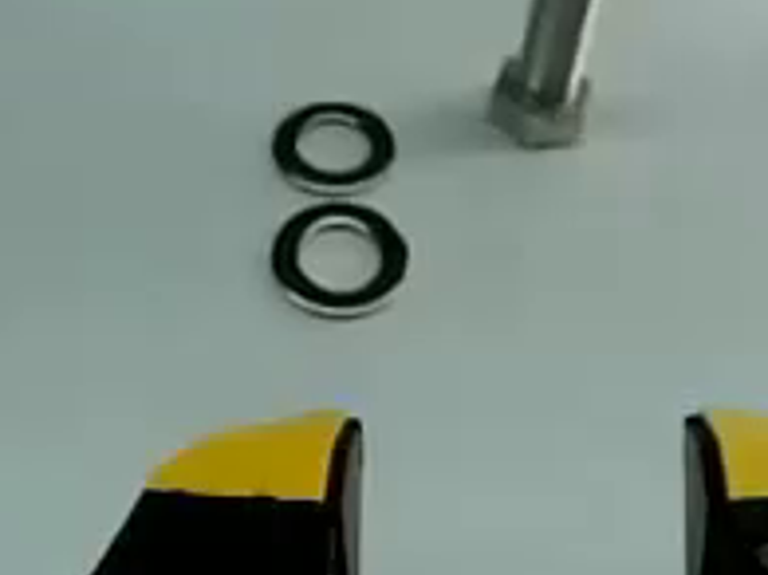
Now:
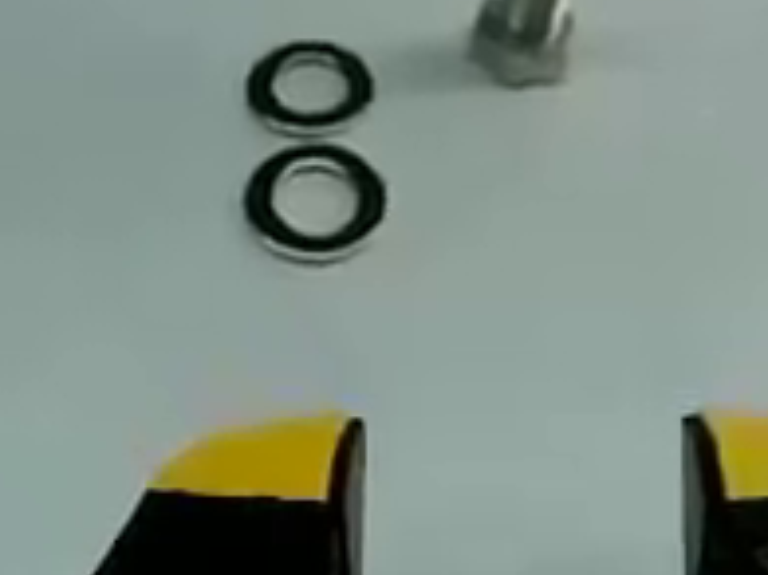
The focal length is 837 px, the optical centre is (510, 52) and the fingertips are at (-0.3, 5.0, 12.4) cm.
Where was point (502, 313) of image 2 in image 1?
[519, 365]
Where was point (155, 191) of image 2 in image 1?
[181, 245]
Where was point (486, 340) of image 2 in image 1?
[503, 391]
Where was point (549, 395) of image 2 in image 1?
[563, 442]
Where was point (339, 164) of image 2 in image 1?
[362, 223]
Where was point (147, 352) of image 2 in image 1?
[172, 400]
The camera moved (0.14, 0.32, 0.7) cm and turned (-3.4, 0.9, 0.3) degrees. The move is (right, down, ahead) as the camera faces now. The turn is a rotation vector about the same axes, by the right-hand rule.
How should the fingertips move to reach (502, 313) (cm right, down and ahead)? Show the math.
In image 1: (519, 365)
Lens distortion: too large to triangulate
Depth ~ 19.3 cm
Right of the camera ~ -0.2 cm
Down from the camera ~ 6.2 cm
From the fingertips = (right, down, depth) - fingertips = (-0.2, 6.2, 19.3) - (-0.3, 5.0, 12.4) = (0.1, 1.2, 6.9) cm
If I closed now, would that point be between the fingertips? no
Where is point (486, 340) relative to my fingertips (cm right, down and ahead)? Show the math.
In image 1: (503, 391)
Lens distortion: too large to triangulate
Depth ~ 18.7 cm
Right of the camera ~ -0.6 cm
Down from the camera ~ 6.7 cm
From the fingertips = (right, down, depth) - fingertips = (-0.6, 6.7, 18.7) - (-0.3, 5.0, 12.4) = (-0.3, 1.7, 6.3) cm
If I closed now, would that point be between the fingertips? no
